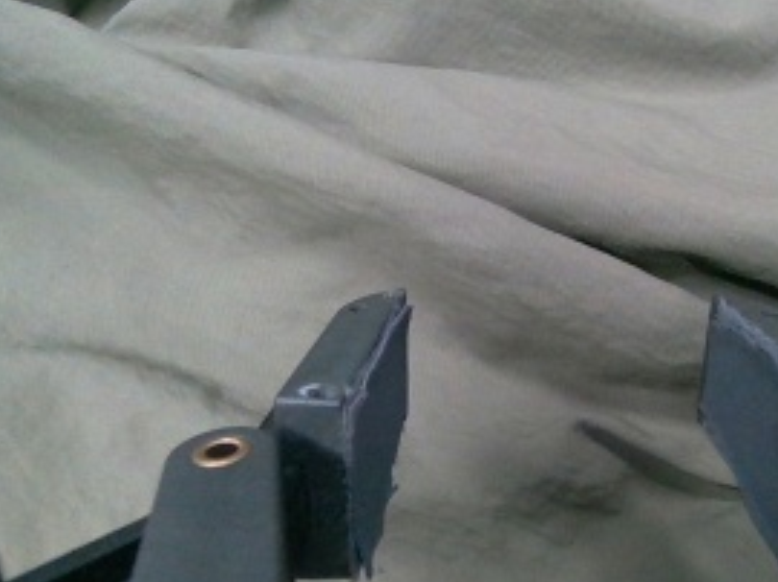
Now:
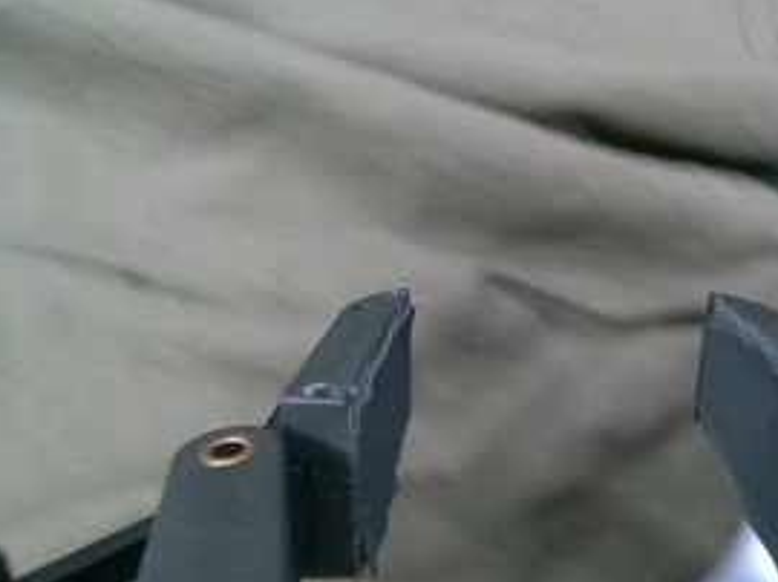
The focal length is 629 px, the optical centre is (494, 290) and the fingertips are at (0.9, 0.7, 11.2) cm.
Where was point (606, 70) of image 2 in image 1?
[711, 202]
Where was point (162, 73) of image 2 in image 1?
[252, 179]
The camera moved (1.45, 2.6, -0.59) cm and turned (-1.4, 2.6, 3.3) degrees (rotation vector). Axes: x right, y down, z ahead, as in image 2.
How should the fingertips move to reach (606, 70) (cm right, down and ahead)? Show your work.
Same point in image 1: (711, 202)
Lens distortion: small
Corrected for the turn = (711, 202) rotated by (1.4, -2.6, -3.3) degrees = (675, 176)
Parallax in y = 176 - 70 = 106 px
Pixels from centre = 176 - 290 = -114 px
Depth = (focal length * move down - pixels from centre * move ahead) / parallax = (629 * 2.6 - (-114) * (-0.59)) / 106 = (1635.4 - 67.26) / 106 = 1568.14 / 106 = 14.8 cm
Right of the camera = (x - centre x) * depth / focal length = (606 - 494) * 14.8 / 629 = 2.6 cm
Down from the camera = (y - centre y) * depth / focal length = (70 - 290) * 14.8 / 629 = -5.2 cm
From the fingertips = (right, down, depth) - fingertips = (2.6, -5.2, 14.8) - (0.9, 0.7, 11.2) = (1.7, -5.9, 3.6) cm
Between the fingers? no
